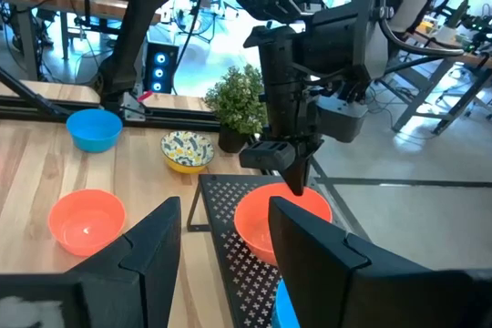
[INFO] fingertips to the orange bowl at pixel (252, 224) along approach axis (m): 0.238
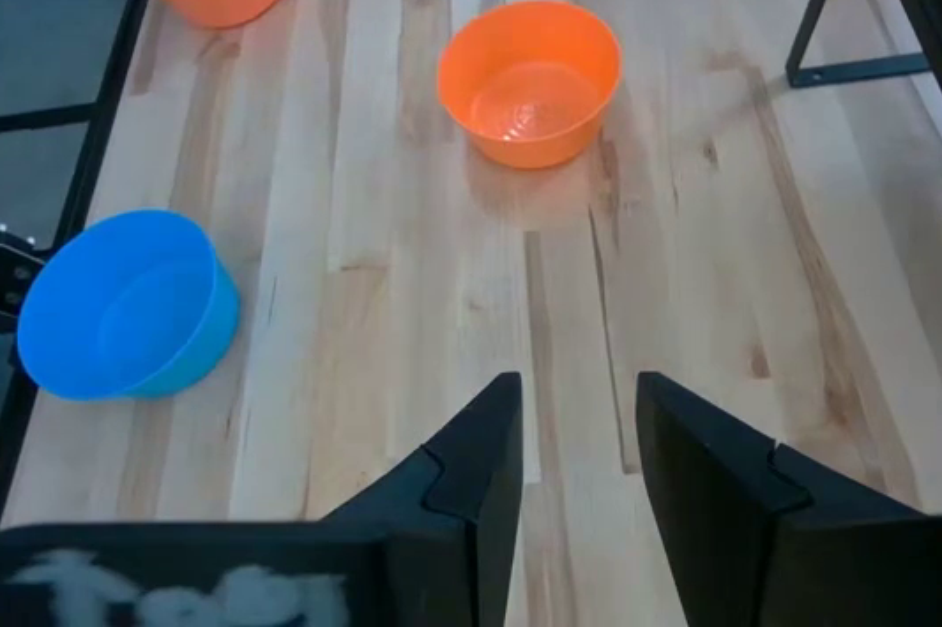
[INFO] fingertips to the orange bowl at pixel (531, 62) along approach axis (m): 0.352
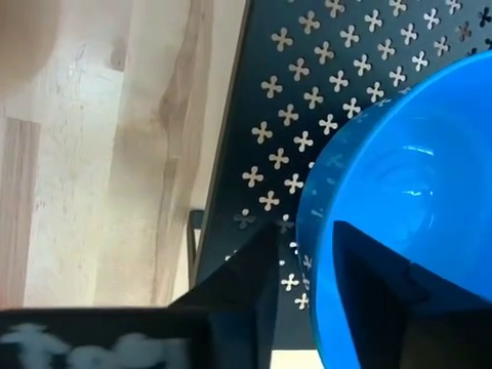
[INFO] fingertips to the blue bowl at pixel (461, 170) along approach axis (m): 0.038
